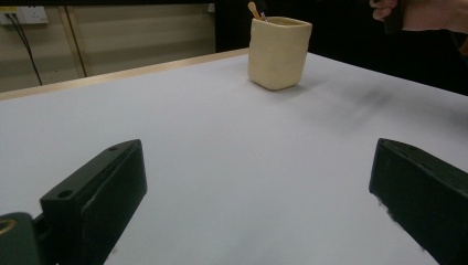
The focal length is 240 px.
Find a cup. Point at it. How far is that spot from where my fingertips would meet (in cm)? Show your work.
Where the fingertips would meet: at (254, 148), depth ≈ 11.4 cm
Cup: at (279, 35), depth ≈ 37.1 cm
Forward = object depth − fingertip depth = 37.1 − 11.4 = 25.7 cm
Right of the fingertips ≈ 6.1 cm
Down from the fingertips ≈ -15.8 cm
Distance = √(forward² + right² + down²) = √(25.7² + 6.1² + (-15.8)²) = 30.8 cm
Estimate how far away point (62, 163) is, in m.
0.241
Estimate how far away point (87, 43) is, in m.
1.300
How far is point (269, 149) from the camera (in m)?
0.285
